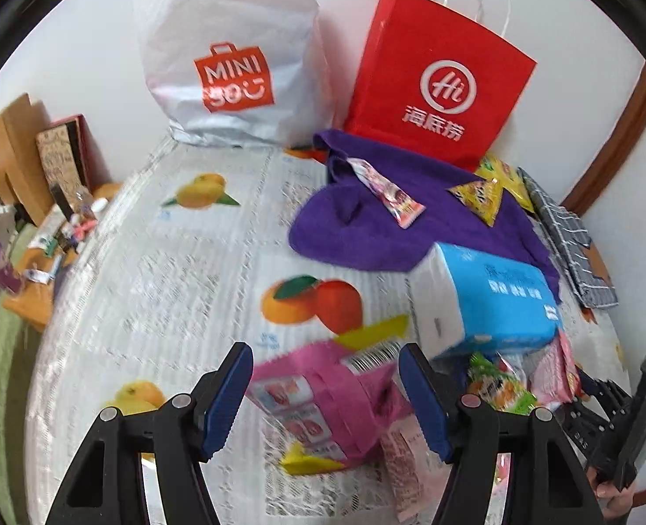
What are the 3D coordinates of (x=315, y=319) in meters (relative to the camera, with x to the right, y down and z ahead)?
(-0.006, 0.044, 0.206)

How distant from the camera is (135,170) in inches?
10.98

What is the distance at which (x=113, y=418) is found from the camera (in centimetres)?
5.4

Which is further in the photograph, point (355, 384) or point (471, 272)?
point (471, 272)

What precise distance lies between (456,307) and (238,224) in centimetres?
20.4

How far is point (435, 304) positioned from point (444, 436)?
0.151 metres

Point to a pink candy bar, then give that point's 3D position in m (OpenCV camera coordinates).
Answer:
(385, 192), at (0.072, -0.082, 0.301)

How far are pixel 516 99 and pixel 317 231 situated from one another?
0.371 m

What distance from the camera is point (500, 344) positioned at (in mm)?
174

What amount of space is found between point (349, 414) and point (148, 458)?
0.442 ft

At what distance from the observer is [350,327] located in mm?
208

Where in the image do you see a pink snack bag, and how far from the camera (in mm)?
[326,394], 116 mm

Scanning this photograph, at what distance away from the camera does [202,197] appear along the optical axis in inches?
10.46

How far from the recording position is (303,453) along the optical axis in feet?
0.433

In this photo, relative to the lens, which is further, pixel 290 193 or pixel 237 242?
pixel 290 193

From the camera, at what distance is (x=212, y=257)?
22.2cm

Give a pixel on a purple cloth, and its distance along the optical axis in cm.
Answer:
(418, 218), 31.2 cm

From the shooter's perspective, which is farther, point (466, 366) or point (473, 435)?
point (466, 366)

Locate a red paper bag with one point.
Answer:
(436, 83)

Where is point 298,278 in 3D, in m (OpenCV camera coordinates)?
(-0.021, 0.013, 0.226)

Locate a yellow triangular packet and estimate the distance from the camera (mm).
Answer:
(480,194), 333 mm

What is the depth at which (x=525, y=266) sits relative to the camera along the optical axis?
21.8cm
